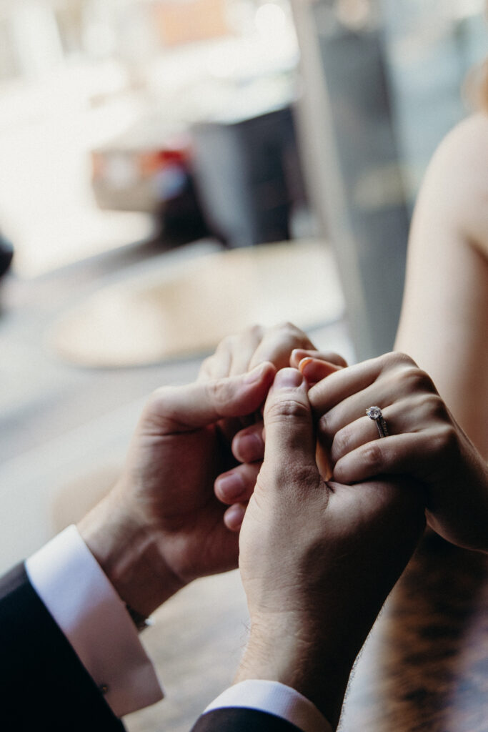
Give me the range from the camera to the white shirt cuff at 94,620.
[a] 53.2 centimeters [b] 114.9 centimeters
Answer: a
